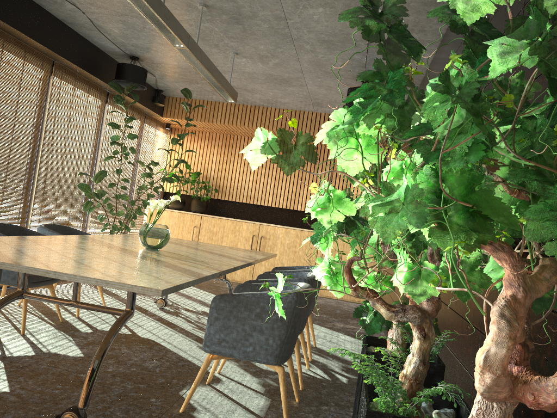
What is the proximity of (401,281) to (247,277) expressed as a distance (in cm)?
882

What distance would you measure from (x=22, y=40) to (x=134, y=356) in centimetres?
407

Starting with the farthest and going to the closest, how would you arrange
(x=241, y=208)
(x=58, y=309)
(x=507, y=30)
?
(x=241, y=208) → (x=58, y=309) → (x=507, y=30)

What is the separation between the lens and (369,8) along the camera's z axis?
0.80 meters

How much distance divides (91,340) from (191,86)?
5286 mm

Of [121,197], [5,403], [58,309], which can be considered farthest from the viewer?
[121,197]

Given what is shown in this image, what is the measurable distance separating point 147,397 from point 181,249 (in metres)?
1.89

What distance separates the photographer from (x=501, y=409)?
0.78m

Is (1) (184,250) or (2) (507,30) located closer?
(2) (507,30)

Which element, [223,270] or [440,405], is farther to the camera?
[223,270]

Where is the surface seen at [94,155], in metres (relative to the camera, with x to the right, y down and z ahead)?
(-2.97, -0.87, 7.81)

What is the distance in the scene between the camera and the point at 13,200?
20.0ft

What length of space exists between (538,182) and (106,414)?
10.0ft

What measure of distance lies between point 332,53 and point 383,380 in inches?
203

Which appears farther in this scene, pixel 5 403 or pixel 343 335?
pixel 343 335

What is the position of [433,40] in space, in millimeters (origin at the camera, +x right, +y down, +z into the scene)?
(1638, -1788, 5106)

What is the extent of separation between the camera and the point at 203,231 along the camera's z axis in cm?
990

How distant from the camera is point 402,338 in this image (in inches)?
83.5

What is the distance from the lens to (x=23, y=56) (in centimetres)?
592

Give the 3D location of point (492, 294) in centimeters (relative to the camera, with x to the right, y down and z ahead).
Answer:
(95, 38, 214)

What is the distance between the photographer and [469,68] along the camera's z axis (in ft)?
2.30

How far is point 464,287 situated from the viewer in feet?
3.28

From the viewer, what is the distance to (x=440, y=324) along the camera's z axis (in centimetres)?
313
